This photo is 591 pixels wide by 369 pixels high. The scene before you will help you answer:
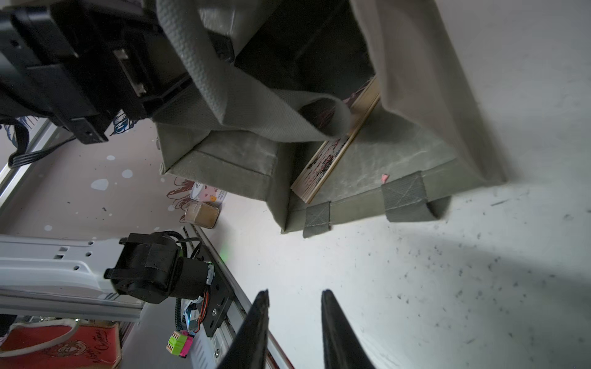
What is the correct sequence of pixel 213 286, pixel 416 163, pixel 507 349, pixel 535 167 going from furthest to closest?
pixel 213 286
pixel 416 163
pixel 535 167
pixel 507 349

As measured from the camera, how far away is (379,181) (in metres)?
0.235

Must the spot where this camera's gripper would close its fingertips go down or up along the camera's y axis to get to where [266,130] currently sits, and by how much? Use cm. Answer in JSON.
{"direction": "up", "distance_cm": 9.0}

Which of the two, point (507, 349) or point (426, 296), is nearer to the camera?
point (507, 349)

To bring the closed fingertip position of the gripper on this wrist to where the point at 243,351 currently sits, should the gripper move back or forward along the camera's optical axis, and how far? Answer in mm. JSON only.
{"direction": "back", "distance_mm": 33}

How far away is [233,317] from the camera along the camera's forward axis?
1.036ft

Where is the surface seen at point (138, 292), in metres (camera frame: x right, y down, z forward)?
(-0.231, 0.152, 0.308)

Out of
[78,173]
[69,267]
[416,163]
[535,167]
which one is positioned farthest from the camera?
[78,173]

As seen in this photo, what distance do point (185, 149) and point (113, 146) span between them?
48.7 centimetres

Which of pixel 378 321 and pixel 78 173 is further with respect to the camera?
pixel 78 173

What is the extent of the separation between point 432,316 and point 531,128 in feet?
0.514

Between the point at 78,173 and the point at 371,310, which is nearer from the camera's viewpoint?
the point at 371,310

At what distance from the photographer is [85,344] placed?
592mm

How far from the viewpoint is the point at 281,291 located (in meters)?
0.272

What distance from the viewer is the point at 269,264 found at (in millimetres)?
310

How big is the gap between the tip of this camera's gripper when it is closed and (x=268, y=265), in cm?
22.8

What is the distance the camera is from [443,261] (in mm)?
166

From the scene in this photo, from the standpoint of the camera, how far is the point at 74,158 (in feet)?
1.646

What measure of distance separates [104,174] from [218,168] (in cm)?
51.3

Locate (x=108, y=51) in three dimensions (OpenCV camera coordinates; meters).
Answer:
(-0.126, -0.084, 0.141)

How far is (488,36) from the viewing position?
0.217 meters

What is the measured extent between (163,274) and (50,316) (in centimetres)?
45.3

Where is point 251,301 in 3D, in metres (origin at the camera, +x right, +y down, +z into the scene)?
(-0.063, 0.163, 0.305)

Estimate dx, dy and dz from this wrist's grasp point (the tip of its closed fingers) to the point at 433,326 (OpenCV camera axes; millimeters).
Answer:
(103, 49, 59)

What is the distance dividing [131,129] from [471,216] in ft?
2.344

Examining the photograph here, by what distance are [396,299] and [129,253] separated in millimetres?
365

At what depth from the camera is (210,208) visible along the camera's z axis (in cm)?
50.1
